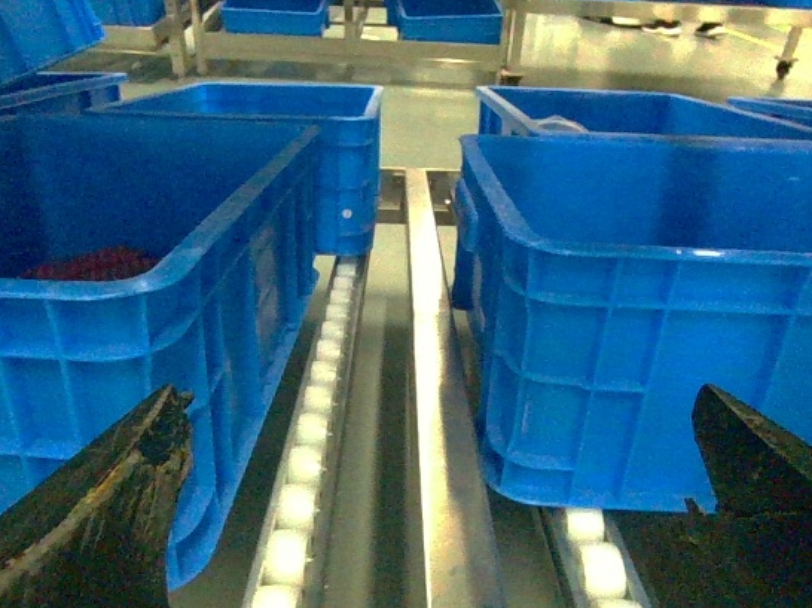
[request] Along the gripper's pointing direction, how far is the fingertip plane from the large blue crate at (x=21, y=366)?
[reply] About 11.7 cm
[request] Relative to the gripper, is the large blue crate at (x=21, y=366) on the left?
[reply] Yep
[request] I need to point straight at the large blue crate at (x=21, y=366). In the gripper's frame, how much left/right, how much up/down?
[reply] 15.8 cm left, then 8.6 cm down
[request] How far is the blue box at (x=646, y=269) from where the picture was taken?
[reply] About 29.1 cm
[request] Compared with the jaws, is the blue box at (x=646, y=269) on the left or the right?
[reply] Right
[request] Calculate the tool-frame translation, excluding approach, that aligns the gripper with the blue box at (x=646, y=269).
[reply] 11.6 cm right, then 7.6 cm down
